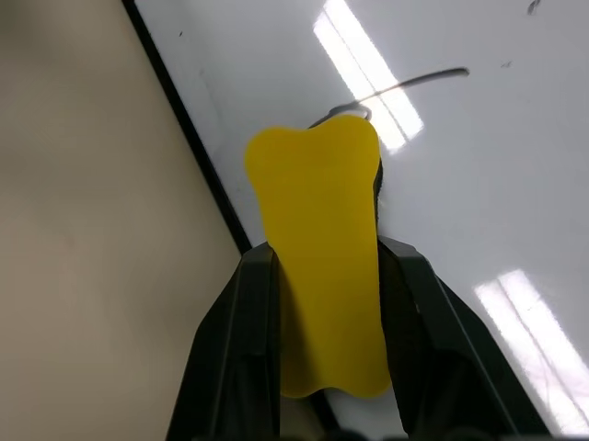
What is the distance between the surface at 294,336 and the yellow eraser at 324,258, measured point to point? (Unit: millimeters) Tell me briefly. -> It comes to 21 mm.
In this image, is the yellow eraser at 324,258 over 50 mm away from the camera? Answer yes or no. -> yes
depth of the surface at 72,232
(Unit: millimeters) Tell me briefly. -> The surface at 72,232 sits about 113 mm away.
